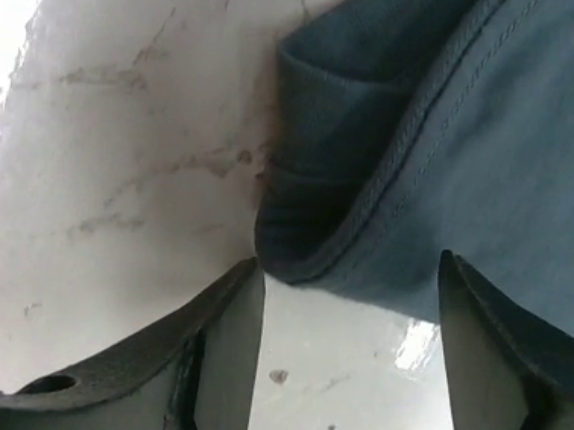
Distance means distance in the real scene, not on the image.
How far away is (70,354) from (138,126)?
2.35 inches

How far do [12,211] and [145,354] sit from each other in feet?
0.21

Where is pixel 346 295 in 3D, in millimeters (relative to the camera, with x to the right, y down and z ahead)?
(15, 20, 146)

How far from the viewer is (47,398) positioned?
2.78 inches

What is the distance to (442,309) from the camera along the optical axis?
135 mm

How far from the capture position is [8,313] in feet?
0.48

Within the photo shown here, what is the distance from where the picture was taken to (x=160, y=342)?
95mm

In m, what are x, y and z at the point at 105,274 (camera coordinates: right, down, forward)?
(-0.042, 0.014, 0.146)

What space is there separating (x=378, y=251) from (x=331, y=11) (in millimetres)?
55

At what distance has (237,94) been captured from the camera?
0.14 m

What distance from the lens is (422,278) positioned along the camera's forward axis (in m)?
0.15

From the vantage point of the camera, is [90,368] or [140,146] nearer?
[90,368]

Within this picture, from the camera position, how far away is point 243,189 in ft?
0.48

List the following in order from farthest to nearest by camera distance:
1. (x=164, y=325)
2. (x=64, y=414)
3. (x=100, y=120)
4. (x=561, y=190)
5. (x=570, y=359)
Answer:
(x=561, y=190) → (x=100, y=120) → (x=164, y=325) → (x=570, y=359) → (x=64, y=414)

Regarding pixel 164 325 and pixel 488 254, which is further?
pixel 488 254

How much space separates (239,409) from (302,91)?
0.07 metres

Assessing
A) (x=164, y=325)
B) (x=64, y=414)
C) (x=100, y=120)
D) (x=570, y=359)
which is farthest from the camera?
(x=100, y=120)

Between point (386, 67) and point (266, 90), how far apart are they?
28 mm

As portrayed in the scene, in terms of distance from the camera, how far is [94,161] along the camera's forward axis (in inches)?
5.36

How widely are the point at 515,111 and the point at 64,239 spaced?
0.364 feet

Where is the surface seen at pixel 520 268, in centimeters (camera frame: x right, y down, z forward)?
(6.7, 1.5, 16.4)

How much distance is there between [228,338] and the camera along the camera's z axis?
0.365 ft

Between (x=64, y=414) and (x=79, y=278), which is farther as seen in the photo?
(x=79, y=278)
